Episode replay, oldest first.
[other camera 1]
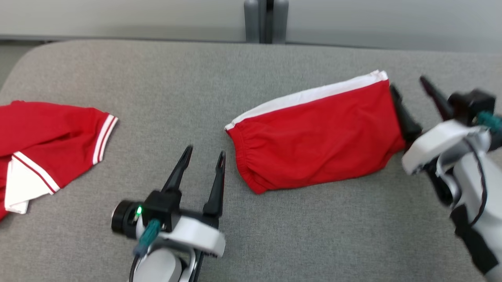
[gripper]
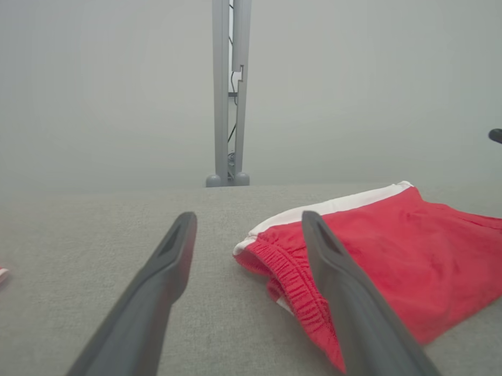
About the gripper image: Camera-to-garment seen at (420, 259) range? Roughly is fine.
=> 22 cm
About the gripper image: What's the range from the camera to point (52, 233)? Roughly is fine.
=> 28 cm
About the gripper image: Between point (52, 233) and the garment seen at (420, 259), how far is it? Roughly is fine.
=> 36 cm
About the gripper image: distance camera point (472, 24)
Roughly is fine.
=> 60 cm
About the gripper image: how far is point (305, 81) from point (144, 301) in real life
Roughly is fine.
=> 65 cm
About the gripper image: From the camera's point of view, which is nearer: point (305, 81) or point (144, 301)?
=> point (144, 301)
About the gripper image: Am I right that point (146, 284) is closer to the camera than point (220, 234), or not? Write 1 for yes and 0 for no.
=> 1
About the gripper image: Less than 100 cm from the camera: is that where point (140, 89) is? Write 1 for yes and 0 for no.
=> 1
